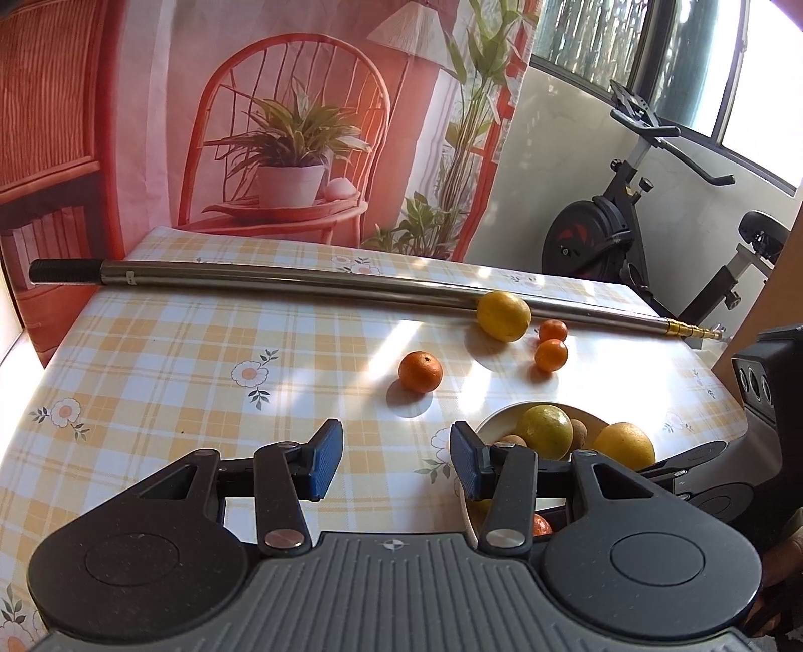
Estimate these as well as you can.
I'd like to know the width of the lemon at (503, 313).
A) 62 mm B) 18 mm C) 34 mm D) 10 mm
A
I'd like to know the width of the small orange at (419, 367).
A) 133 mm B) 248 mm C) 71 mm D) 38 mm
D
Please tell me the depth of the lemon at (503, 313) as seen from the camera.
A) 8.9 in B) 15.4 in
B
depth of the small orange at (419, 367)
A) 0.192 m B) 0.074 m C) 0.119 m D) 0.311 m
D
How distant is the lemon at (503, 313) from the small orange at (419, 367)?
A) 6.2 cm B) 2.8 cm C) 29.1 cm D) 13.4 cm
D
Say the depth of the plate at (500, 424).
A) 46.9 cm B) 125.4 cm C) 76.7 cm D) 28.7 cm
D
